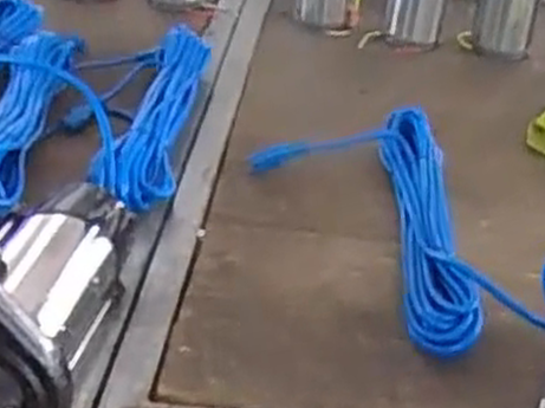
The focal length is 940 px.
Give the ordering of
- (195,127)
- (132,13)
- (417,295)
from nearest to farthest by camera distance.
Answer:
(417,295), (195,127), (132,13)

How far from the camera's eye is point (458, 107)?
1.226 m

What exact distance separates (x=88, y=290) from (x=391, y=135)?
16.45 inches

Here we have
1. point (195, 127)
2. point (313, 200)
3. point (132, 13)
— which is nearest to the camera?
point (313, 200)

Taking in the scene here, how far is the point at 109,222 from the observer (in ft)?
2.693

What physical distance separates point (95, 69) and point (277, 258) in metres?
0.422

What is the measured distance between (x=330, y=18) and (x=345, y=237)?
562 mm

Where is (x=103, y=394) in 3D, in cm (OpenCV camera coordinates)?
(-13.1, 14.9, 75.1)

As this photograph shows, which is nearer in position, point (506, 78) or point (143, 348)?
point (143, 348)

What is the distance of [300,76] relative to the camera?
127.1cm

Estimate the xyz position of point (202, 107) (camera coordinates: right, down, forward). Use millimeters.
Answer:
(-85, -119, 1150)

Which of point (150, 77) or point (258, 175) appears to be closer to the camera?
point (258, 175)

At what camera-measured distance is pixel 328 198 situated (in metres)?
0.999

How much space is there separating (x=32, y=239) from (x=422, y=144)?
44.5 centimetres

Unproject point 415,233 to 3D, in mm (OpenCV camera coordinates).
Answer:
(142, 29, 924)

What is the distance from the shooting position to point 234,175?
1.025m

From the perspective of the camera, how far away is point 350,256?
0.923m

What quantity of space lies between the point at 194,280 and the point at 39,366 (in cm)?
24.3

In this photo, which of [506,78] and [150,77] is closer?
[150,77]

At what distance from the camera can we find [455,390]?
0.786 m

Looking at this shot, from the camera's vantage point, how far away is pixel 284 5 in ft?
4.695

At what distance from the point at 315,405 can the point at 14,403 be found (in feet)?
0.747

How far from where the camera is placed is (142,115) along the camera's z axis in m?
1.050
